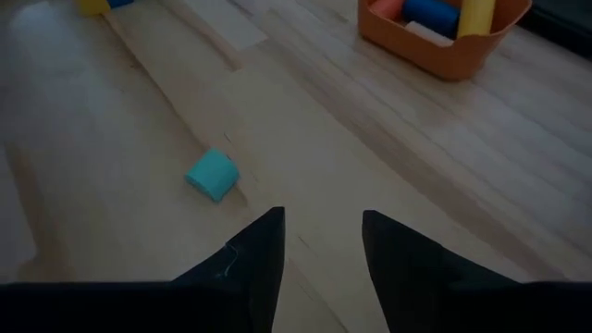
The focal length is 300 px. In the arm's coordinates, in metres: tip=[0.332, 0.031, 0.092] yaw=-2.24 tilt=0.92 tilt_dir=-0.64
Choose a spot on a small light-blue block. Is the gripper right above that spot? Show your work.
Small light-blue block: at (213, 176)
Going straight down, the gripper lands at: (321, 282)
Gap right in the image ≈ -0.080 m
Gap up in the image ≈ 0.074 m
Image right, in the arm's axes = (cos(yaw), sin(yaw)) = (cos(-2.24), sin(-2.24)) = (-0.620, -0.784)
Image up, in the arm's axes = (-sin(yaw), cos(yaw)) = (0.784, -0.620)
Move = gap right * image right + gap up * image up = -0.080 * (-0.620, -0.784) + 0.074 * (0.784, -0.620) = (0.108, 0.017) m
Target = tip + move = (0.332, 0.031) + (0.108, 0.017) = (0.440, 0.048) m
Distance to move = sqrt(0.108^2 + 0.017^2) = 0.109 m
Lined up (within 0.02 m)? 0.109 >= 0.02, so no
